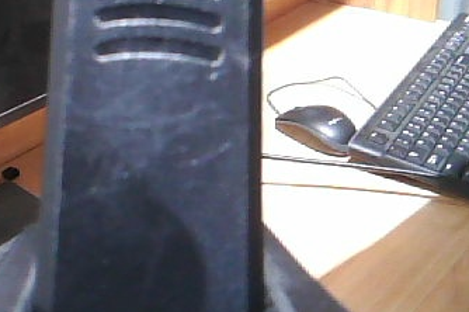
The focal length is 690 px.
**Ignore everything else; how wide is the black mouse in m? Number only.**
0.05

